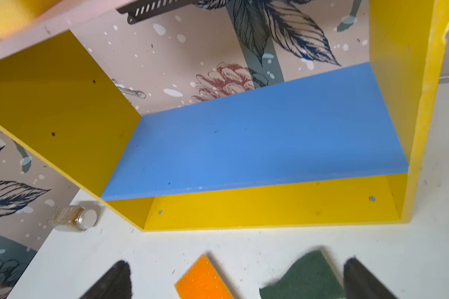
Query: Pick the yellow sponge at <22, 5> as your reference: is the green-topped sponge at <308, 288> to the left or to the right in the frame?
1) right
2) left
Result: 1
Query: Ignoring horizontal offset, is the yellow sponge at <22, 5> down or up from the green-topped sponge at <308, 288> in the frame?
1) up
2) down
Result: 1
